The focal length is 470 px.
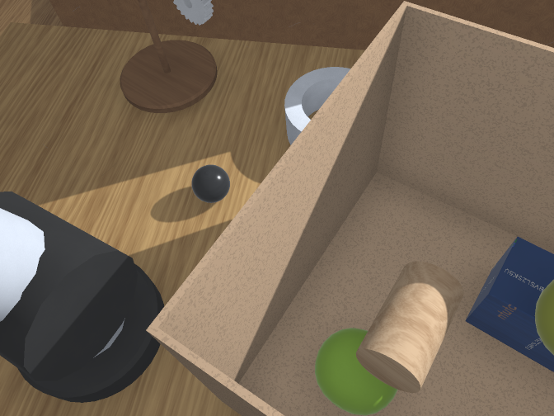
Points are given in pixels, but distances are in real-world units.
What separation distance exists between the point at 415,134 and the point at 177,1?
0.945 feet

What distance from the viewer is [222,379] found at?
0.223 metres

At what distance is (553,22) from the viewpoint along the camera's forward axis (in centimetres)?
68.2

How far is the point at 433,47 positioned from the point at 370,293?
0.770 feet

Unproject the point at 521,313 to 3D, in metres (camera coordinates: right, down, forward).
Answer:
(0.196, 0.084, 0.373)

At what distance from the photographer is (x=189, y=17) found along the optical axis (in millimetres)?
510

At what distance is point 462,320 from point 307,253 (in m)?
0.162

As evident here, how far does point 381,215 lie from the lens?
509mm

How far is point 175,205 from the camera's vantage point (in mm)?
541

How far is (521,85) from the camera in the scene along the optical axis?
351mm

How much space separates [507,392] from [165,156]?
0.442 m

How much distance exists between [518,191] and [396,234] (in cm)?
12.4

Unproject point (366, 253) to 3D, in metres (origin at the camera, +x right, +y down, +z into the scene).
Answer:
(0.094, 0.048, 0.487)

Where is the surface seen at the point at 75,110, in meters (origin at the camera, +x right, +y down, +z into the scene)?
(-0.271, -0.131, 0.632)

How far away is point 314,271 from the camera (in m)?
0.482

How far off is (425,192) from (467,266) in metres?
0.092

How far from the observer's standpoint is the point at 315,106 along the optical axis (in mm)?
592

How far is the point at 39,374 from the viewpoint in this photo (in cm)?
32.4
